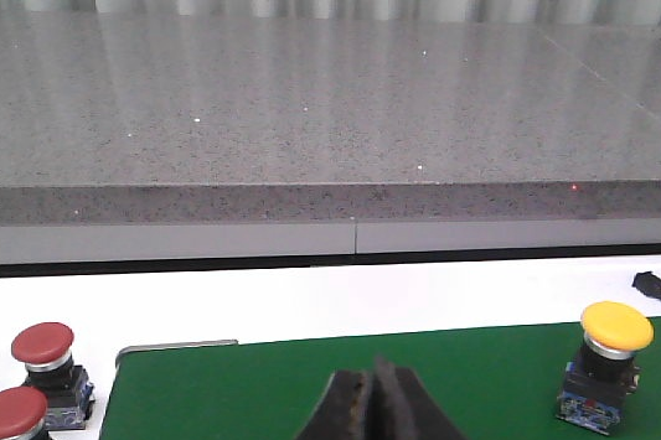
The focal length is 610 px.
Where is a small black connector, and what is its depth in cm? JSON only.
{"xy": [647, 281], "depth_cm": 59.9}
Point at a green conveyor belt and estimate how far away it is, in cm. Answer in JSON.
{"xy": [201, 418], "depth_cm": 36.2}
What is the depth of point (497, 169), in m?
0.60
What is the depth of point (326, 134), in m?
0.65
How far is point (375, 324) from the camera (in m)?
0.55
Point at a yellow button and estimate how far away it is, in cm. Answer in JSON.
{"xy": [614, 325], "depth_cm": 33.7}
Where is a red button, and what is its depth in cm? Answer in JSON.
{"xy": [41, 343], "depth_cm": 40.0}
